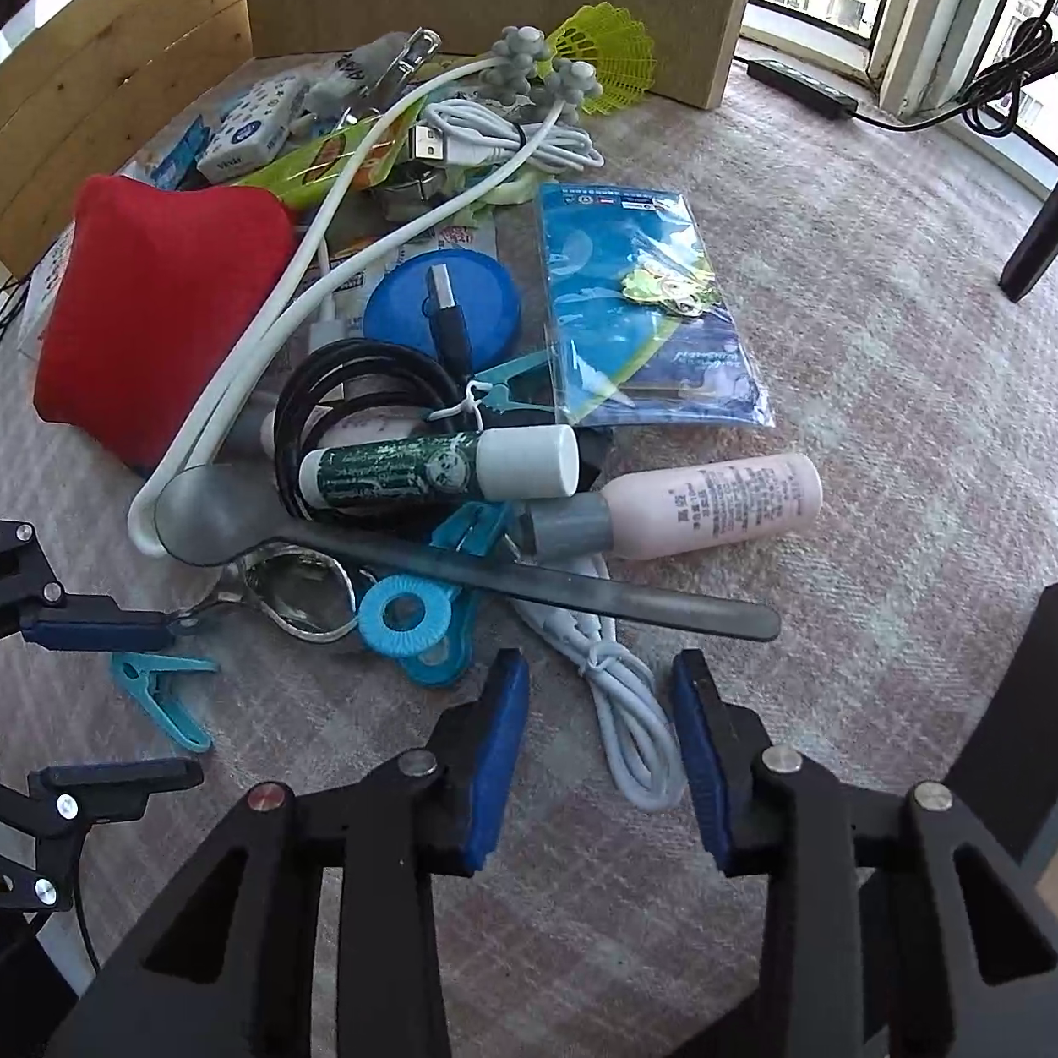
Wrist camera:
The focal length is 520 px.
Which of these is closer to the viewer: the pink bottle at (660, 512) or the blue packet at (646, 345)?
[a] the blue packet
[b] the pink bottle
[b]
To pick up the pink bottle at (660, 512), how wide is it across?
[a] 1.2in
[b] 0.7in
[b]
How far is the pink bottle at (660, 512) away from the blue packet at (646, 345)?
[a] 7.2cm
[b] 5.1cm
[b]
